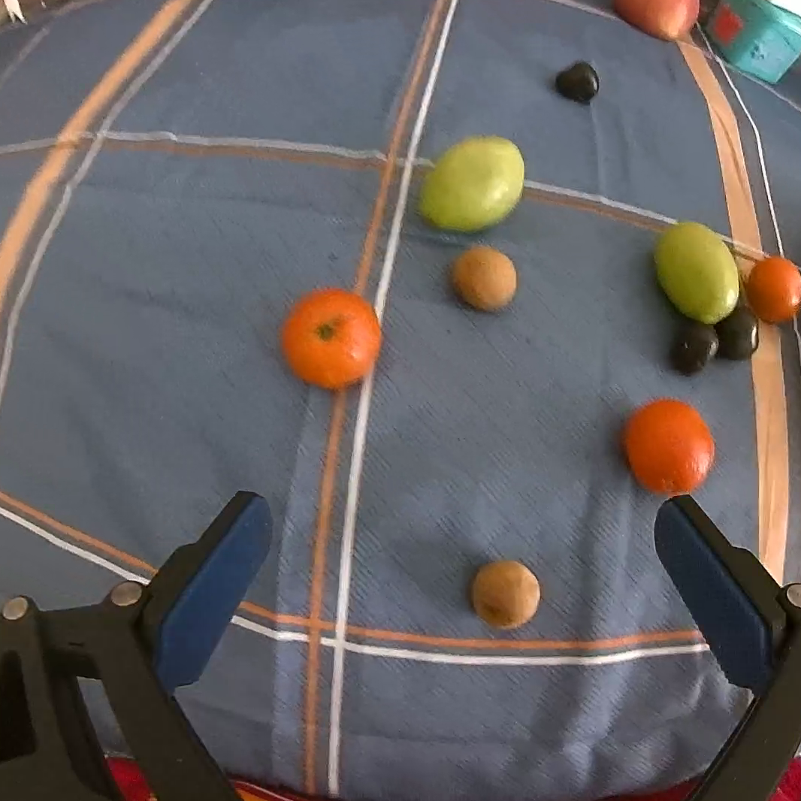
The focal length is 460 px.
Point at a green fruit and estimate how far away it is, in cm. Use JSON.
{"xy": [474, 185], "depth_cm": 18.1}
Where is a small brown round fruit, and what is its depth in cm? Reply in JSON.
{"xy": [503, 585], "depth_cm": 15.1}
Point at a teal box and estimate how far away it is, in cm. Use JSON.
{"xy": [758, 36], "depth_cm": 27.2}
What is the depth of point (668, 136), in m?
0.242
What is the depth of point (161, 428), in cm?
16.8
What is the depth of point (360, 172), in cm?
21.5
